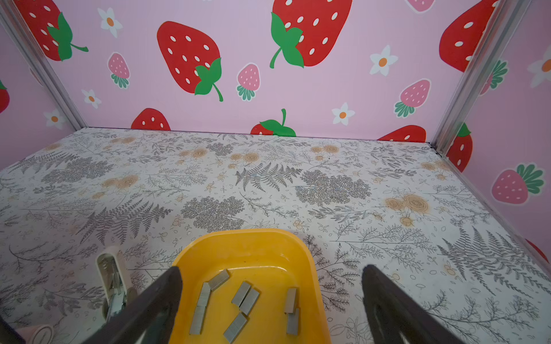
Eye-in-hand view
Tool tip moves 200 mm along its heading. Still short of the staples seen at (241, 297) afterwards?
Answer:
No
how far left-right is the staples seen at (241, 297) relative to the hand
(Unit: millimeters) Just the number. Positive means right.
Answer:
-37
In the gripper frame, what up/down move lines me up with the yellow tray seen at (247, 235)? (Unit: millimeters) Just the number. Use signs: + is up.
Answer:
-101
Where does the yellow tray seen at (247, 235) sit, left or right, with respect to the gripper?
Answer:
left
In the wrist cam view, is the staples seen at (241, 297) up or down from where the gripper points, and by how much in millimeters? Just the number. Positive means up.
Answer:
-160
